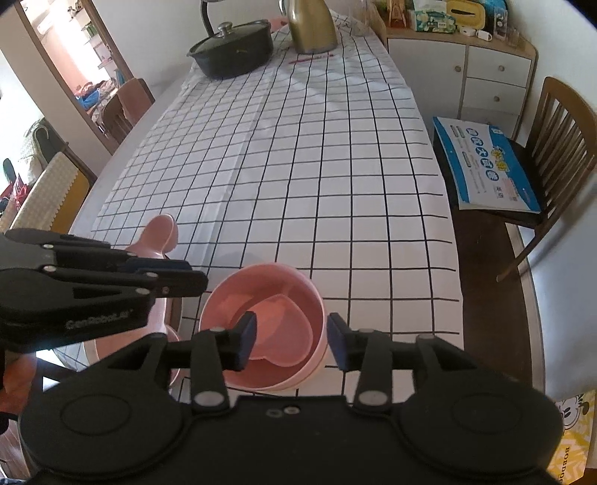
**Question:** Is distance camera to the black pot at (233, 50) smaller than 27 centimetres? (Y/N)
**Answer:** N

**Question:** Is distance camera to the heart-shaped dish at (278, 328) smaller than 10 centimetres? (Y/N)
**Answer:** N

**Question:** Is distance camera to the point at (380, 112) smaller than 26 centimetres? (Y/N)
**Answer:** N

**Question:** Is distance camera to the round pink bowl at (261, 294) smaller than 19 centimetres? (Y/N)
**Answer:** N

